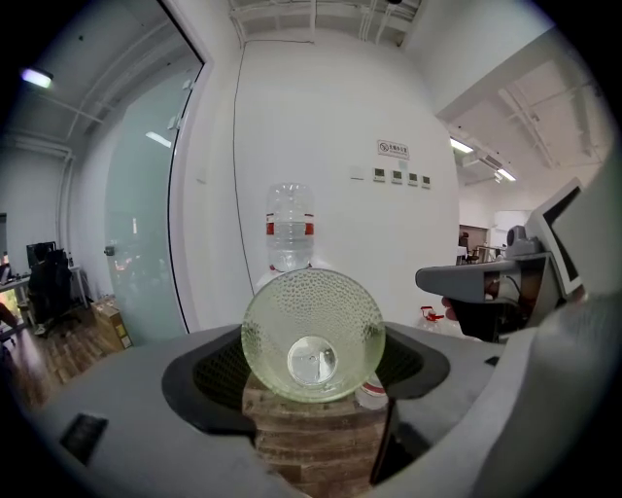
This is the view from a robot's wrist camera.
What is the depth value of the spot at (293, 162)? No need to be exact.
approx. 87 centimetres

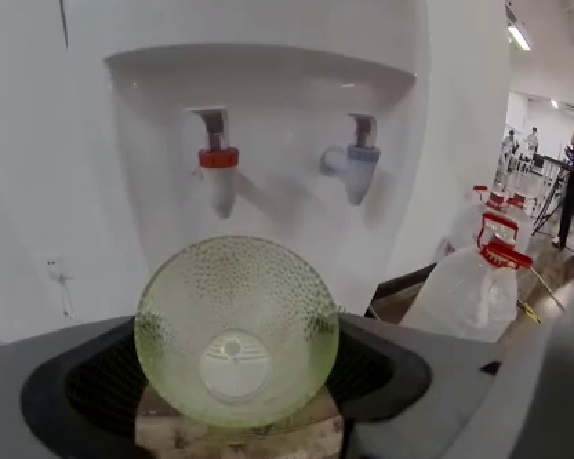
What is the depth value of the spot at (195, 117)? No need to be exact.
approx. 14 centimetres

